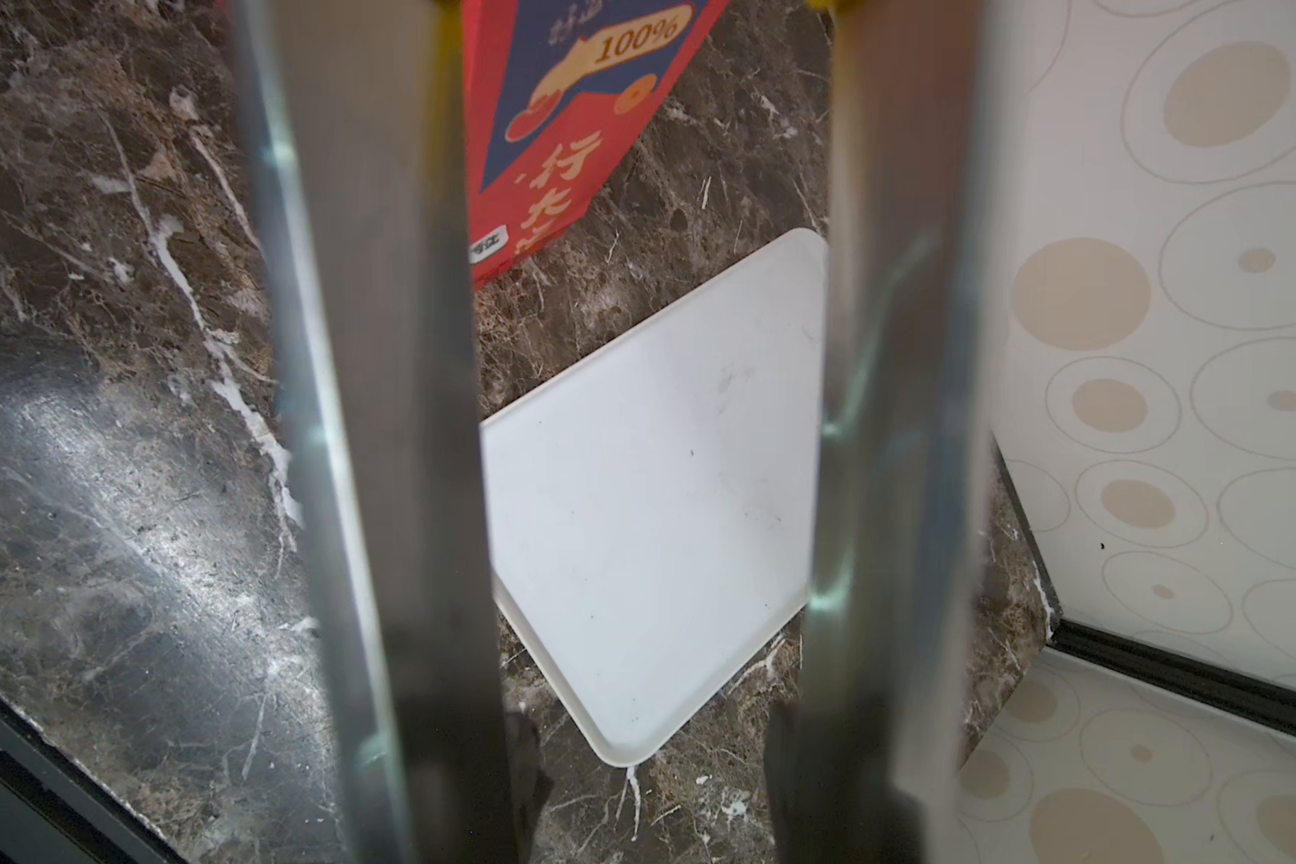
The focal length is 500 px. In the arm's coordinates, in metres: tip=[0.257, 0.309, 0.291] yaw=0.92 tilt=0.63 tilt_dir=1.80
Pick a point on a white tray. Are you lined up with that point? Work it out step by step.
White tray: at (652, 461)
Going straight down, the gripper lands at: (487, 526)
Error right in the picture ≈ 0.122 m
Error up in the picture ≈ 0.041 m
Picture right, in the arm's axes = (cos(yaw), sin(yaw)) = (cos(0.92), sin(0.92)) = (0.606, 0.796)
Picture up, in the arm's axes = (-sin(yaw), cos(yaw)) = (-0.796, 0.606)
Move = error right * picture right + error up * picture up = 0.122 * (0.606, 0.796) + 0.041 * (-0.796, 0.606) = (0.041, 0.122) m
New position = tip + move = (0.257, 0.309) + (0.041, 0.122) = (0.298, 0.431) m
Distance to move = sqrt(0.041^2 + 0.122^2) = 0.129 m
Lined up (within 0.02 m)? 0.129 >= 0.02, so no
